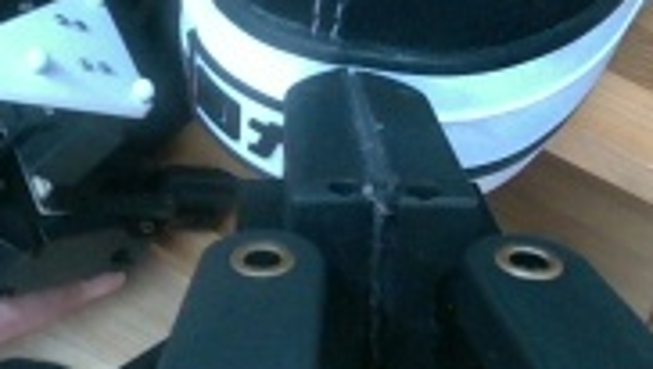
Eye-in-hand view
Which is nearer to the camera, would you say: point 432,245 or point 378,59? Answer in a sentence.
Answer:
Depth-wise, of point 432,245 and point 378,59, the nearer is point 432,245.
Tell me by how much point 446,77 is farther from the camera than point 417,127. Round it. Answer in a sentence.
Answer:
The range offset of point 446,77 beyond point 417,127 is 2 cm.
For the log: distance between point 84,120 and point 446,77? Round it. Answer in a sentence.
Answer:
Taking depth into account, point 84,120 and point 446,77 are 14 cm apart.
